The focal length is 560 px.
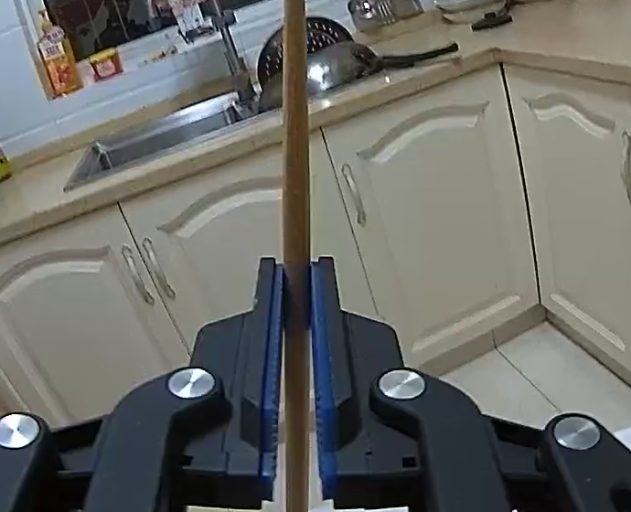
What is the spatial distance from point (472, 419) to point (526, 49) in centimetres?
112.6

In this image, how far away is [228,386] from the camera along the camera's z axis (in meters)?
0.086

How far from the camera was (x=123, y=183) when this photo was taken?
1.045 m

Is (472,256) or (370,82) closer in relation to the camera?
(370,82)

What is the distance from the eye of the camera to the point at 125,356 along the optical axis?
3.918ft

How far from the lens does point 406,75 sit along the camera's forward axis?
1.126m

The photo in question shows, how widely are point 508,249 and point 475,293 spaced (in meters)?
0.136

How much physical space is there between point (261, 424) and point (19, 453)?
0.034m

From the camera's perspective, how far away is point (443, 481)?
0.064m

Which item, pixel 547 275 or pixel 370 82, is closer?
pixel 370 82

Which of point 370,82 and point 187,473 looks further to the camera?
point 370,82

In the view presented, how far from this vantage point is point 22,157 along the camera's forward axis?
1.473 m

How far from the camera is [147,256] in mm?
1113

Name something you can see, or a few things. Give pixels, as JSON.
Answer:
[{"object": "sink", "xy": [155, 128]}]

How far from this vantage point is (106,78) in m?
1.508

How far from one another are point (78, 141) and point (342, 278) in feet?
2.822

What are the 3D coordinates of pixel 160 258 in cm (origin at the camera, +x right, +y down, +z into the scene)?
(-31.2, 1.1, 112.0)

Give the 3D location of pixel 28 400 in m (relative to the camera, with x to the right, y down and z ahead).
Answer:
(-0.658, 0.370, 1.183)
